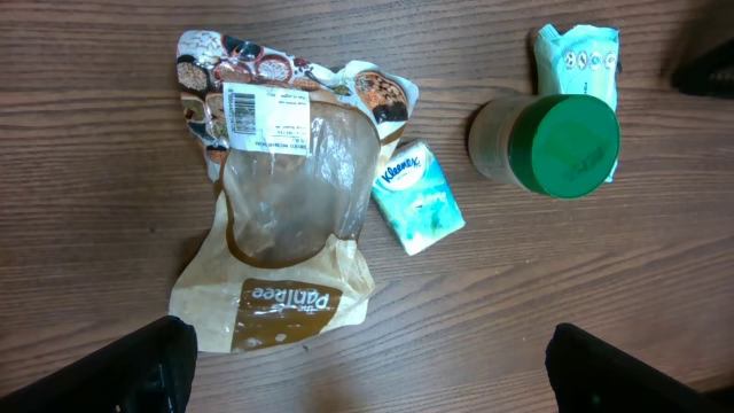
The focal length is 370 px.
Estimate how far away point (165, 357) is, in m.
0.09
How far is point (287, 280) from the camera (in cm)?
24.9
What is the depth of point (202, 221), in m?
0.27
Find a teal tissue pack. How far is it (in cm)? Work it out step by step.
Position in the image: (411, 191)
Edge pixels: (392, 156), (439, 239)
Apparent size = sqrt((439 - 392)^2 + (239 - 156)^2) = 95 px
Real size ≈ 7.3 cm
Distance = focal length * real size / apparent size = 370 * 7.3 / 95 = 28.4 cm
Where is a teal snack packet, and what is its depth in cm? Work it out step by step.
Position in the image: (577, 56)
Edge pixels: (538, 65), (616, 68)
Apparent size = sqrt((616 - 538)^2 + (68 - 65)^2) = 78 px
Real size ≈ 6.2 cm
Distance = focal length * real size / apparent size = 370 * 6.2 / 78 = 29.4 cm
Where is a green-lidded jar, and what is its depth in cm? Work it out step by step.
Position in the image: (544, 139)
Edge pixels: (544, 96), (544, 194)
Apparent size = 194 - 96 = 98 px
Real size ≈ 6.2 cm
Distance = focal length * real size / apparent size = 370 * 6.2 / 98 = 23.4 cm
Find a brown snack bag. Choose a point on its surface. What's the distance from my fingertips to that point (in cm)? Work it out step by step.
Where the fingertips would meet: pixel (365, 339), depth ≈ 9.5 cm
Brown snack bag: pixel (296, 124), depth ≈ 22.1 cm
Forward = object depth - fingertip depth = 22.1 - 9.5 = 12.6 cm
Right of the fingertips ≈ -4.2 cm
Down from the fingertips ≈ -8.3 cm
Distance = sqrt(forward^2 + right^2 + down^2) = sqrt(12.6^2 + (-4.2)^2 + (-8.3)^2) = 15.7 cm
